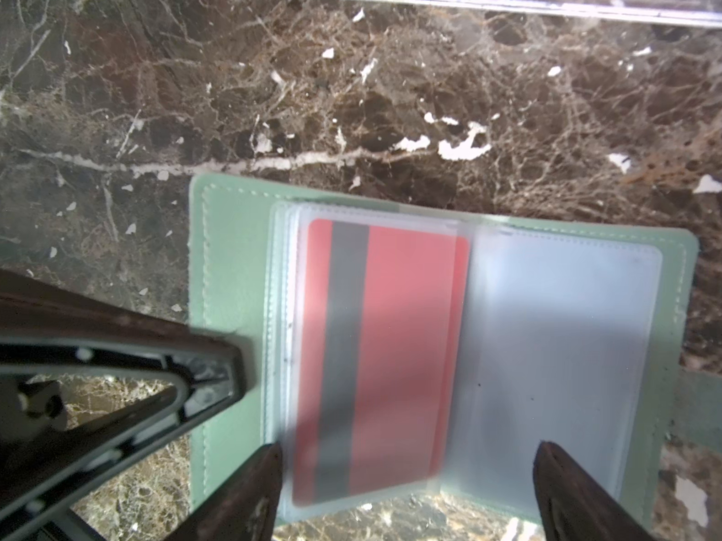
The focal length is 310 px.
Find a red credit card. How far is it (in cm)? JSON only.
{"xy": [383, 292], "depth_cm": 9.5}
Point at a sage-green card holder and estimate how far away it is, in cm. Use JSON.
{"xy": [575, 307], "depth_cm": 10.9}
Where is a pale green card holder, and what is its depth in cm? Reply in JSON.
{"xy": [234, 299], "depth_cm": 8.5}
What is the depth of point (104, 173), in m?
0.185
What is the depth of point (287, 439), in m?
0.092
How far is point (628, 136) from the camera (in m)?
0.111
